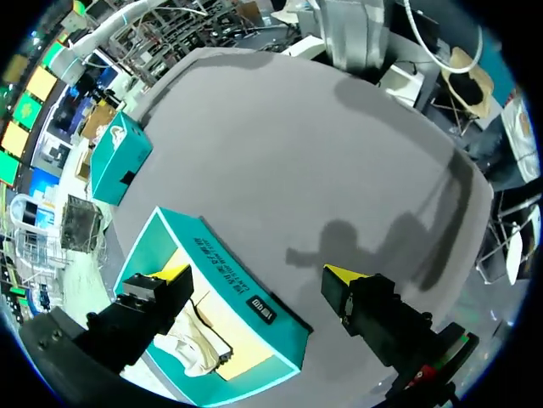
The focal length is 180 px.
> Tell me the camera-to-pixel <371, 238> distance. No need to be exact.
31 cm
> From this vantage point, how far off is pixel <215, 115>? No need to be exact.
51 cm
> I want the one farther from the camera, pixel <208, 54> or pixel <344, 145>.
Pixel <208, 54>
